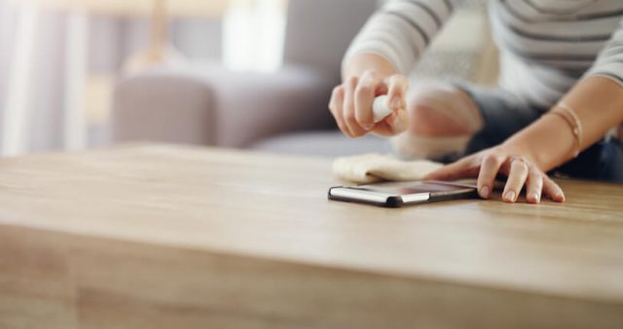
more distant of the spot at pixel [359, 269] / the gold bracelet at [571, 123] ... the gold bracelet at [571, 123]
camera-to-yellow cloth distance ... 124 cm
closer: the spot at pixel [618, 67] or the smartphone ... the smartphone
camera range to the spot at pixel [342, 97] ... 126 cm
depth of the spot at pixel [613, 96] ... 130 cm
